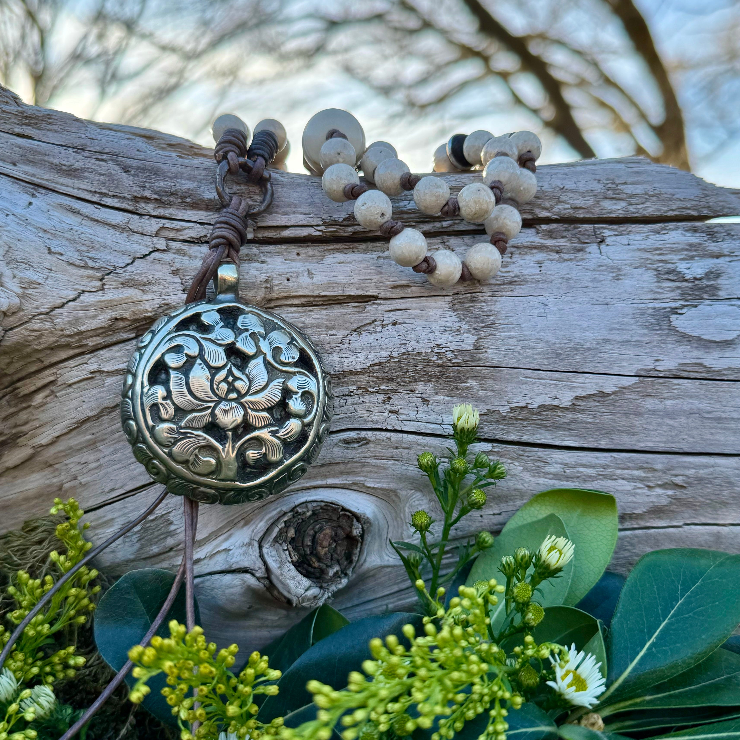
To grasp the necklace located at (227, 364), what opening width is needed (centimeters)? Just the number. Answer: 4.2
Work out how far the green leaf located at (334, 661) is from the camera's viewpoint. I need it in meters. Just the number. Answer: 0.159
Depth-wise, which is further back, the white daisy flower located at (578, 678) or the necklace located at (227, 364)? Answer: necklace
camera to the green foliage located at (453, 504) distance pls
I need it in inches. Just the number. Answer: 6.9
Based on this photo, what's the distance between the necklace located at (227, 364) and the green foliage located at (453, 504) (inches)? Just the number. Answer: 2.3
